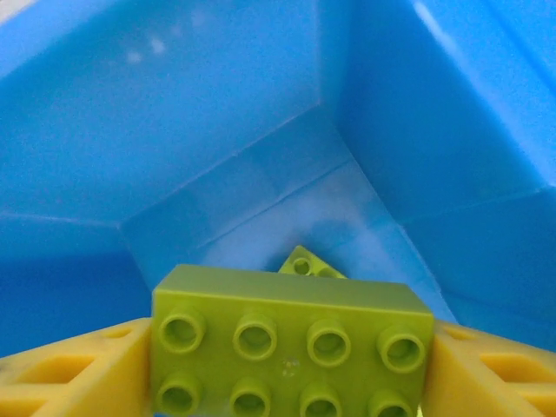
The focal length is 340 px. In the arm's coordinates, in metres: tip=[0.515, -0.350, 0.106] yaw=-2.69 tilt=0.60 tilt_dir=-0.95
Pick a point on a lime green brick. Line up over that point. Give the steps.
Lime green brick: pixel (291, 339)
Where the gripper would land: (287, 337)
Gap right in the picture ≈ 0.003 m
Gap up in the picture ≈ 0.003 m
Picture right, in the arm's axes = (cos(yaw), sin(yaw)) = (cos(-2.69), sin(-2.69)) = (-0.900, -0.436)
Picture up, in the arm's axes = (-sin(yaw), cos(yaw)) = (0.436, -0.900)
Move = gap right · picture right + gap up · picture up = 0.003 · (-0.900, -0.436) + 0.003 · (0.436, -0.900) = (-0.001, -0.004) m
Goal = tip + move = (0.515, -0.350) + (-0.001, -0.004) = (0.514, -0.354) m
Distance to move = √((-0.001)² + (-0.004)²) = 0.004 m
Lined up already (within 0.02 m)? 0.004 < 0.02, so yes
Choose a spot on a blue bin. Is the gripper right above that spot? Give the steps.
Blue bin: pixel (175, 130)
Where the gripper would land: (287, 337)
Gap right in the picture ≈ -0.043 m
Gap up in the picture ≈ 0.067 m
Picture right, in the arm's axes = (cos(yaw), sin(yaw)) = (cos(-2.69), sin(-2.69)) = (-0.900, -0.436)
Picture up, in the arm's axes = (-sin(yaw), cos(yaw)) = (0.436, -0.900)
Move = gap right · picture right + gap up · picture up = -0.043 · (-0.900, -0.436) + 0.067 · (0.436, -0.900) = (0.068, -0.042) m
Goal = tip + move = (0.515, -0.350) + (0.068, -0.042) = (0.583, -0.392) m
Distance to move = √(0.068² + (-0.042)²) = 0.080 m
Lined up (within 0.02 m)? 0.080 ≥ 0.02, so no
